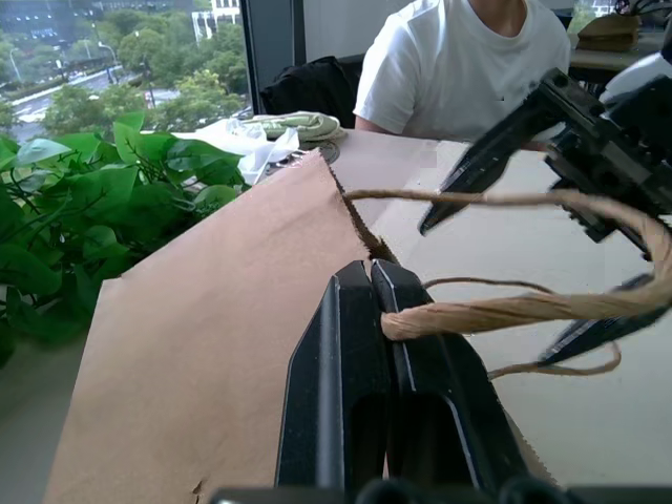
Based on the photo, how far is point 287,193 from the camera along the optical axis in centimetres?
17.1

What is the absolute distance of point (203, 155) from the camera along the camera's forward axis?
42.2 centimetres

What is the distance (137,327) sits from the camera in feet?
0.579

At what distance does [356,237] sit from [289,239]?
32 mm

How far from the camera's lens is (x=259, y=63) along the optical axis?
1.011m

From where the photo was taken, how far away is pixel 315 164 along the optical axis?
6.78 inches

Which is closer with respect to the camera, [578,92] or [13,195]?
[578,92]

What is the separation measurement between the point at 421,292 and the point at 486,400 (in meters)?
0.024

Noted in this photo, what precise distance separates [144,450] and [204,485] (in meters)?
0.031

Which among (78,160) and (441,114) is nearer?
(78,160)

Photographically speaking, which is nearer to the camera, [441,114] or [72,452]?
[72,452]

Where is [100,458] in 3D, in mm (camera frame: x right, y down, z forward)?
(-78, 68, 134)

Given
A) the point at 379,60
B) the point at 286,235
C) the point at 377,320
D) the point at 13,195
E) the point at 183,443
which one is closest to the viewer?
the point at 377,320

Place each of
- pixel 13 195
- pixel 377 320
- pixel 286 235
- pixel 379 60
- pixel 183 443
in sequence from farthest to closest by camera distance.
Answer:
pixel 379 60
pixel 13 195
pixel 286 235
pixel 183 443
pixel 377 320

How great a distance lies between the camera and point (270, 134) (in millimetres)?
702

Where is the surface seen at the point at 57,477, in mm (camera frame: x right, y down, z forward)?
(-94, 75, 137)

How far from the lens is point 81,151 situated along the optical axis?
0.388 meters

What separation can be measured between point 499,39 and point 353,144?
1.310 ft

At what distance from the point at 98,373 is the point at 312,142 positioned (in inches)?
24.14

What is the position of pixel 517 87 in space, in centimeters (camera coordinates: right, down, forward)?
(38.0, -35.1, 86.1)

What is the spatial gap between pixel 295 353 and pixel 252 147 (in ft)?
1.911

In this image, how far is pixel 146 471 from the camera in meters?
0.121

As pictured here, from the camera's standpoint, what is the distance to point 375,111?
82.5 cm
